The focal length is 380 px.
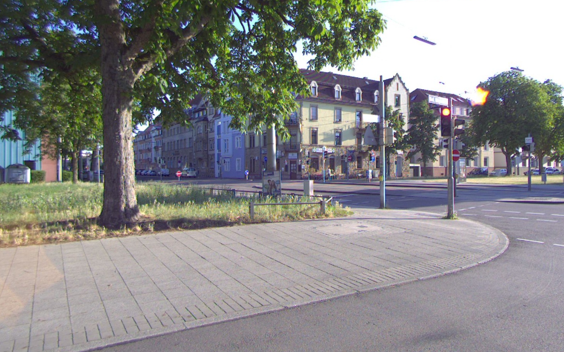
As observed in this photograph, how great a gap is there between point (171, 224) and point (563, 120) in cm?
6800

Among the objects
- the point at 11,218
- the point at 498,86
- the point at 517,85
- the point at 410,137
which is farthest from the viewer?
the point at 498,86

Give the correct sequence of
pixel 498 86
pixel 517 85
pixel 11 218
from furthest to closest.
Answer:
pixel 498 86
pixel 517 85
pixel 11 218

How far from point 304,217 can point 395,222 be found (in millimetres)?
2120

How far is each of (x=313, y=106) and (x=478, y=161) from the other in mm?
42389

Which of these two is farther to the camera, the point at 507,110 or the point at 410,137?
the point at 507,110

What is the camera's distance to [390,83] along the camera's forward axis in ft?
212

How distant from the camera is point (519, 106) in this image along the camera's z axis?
5449cm

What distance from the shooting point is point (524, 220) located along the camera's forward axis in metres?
10.2

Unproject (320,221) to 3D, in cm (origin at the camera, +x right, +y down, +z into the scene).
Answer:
(87, 98, 863)

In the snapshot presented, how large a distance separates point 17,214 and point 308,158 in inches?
1816

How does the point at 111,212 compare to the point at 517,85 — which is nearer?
the point at 111,212

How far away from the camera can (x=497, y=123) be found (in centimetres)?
5693

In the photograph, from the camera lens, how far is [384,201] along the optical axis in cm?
1614

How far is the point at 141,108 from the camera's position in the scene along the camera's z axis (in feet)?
39.8

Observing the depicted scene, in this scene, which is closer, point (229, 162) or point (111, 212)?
point (111, 212)

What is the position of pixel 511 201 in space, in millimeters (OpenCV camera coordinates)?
(9062, 948, 14850)

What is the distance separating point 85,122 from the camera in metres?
12.6

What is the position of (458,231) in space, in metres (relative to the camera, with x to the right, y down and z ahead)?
(3.80, 1.14, 8.13)

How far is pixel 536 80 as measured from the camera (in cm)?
5620

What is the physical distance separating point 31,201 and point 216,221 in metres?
6.20

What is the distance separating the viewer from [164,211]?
8.89m

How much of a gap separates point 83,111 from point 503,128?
58619 mm
